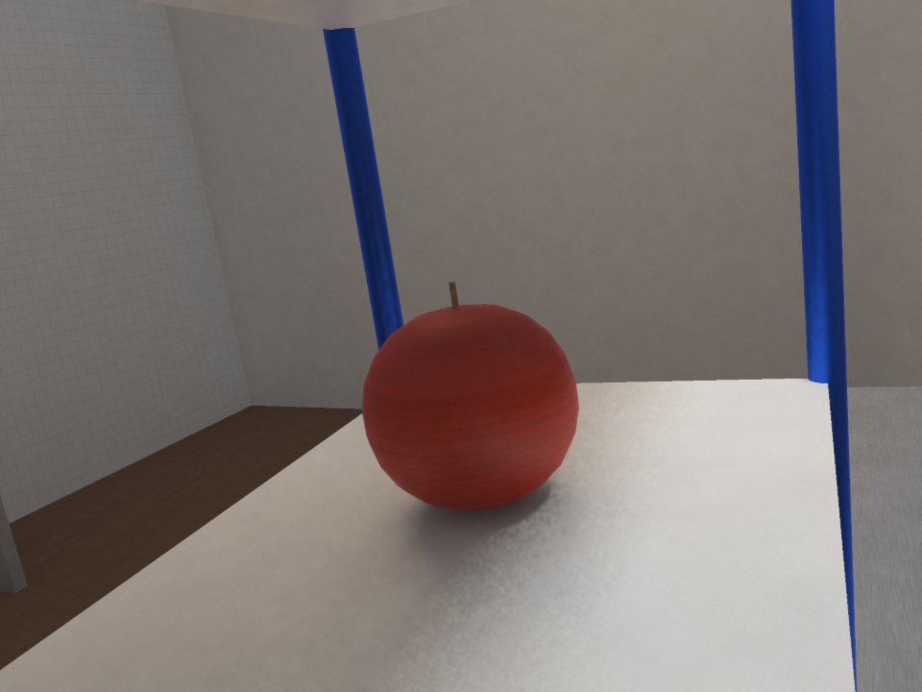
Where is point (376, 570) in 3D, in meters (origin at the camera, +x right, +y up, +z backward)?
(-0.029, -0.077, -0.276)

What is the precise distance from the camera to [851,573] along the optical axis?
1.367 ft

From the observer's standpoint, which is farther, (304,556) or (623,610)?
(304,556)

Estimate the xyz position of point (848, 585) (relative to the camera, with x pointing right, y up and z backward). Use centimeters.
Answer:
(20.2, -12.5, -41.7)

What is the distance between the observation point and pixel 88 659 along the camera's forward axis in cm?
24.8

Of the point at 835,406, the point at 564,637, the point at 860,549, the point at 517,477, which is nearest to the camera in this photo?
the point at 564,637

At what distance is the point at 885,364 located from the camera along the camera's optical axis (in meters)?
2.91

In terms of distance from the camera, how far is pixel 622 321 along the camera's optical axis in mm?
3339

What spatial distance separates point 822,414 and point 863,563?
35.5 cm

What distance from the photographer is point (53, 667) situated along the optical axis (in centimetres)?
24.6

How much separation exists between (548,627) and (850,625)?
0.27 metres

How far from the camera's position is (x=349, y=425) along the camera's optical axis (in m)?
0.44

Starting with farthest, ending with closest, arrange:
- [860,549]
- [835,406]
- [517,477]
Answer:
[860,549], [835,406], [517,477]

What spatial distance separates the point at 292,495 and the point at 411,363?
0.353 feet

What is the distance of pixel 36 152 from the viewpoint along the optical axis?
11.199 feet

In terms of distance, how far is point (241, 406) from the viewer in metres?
4.45

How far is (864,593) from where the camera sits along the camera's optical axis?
599 mm

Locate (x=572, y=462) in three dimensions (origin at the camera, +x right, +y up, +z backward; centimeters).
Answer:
(4.8, -5.0, -34.2)

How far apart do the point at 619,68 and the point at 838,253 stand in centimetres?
290.6

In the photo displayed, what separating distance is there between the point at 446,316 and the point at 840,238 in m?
0.20

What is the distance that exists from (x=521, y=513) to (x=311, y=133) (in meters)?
3.75

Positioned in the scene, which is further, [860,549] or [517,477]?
[860,549]
